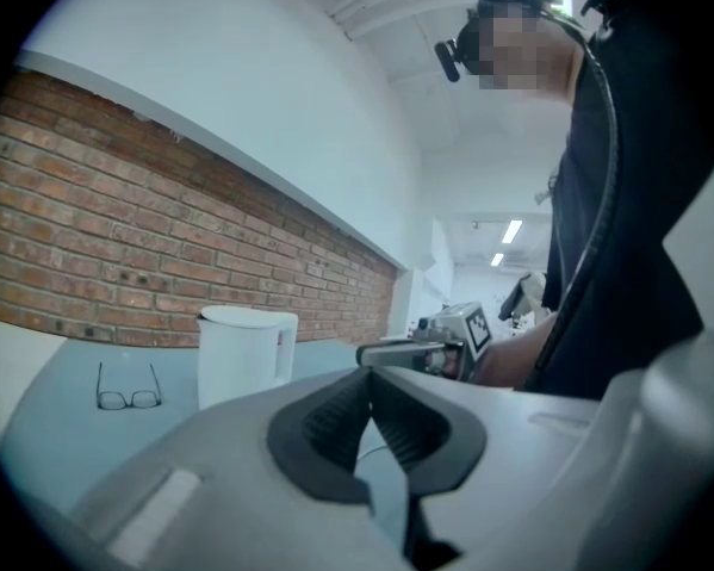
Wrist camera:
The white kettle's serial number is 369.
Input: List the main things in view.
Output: Kettle, eyeglasses, table, brick wall, person, grippers
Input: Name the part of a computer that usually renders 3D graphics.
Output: The GPU (graphics processing unit)
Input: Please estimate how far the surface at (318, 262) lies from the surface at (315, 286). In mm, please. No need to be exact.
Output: 135
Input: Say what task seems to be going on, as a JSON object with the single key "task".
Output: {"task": "a person using hand-held grippers to handle items on a table"}
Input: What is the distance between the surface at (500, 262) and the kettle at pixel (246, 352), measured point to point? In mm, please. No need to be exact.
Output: 6063
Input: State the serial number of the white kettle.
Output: The white kettle's serial number is 369.
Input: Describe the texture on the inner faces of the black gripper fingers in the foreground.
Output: Ridged
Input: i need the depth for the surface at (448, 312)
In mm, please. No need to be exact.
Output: 224
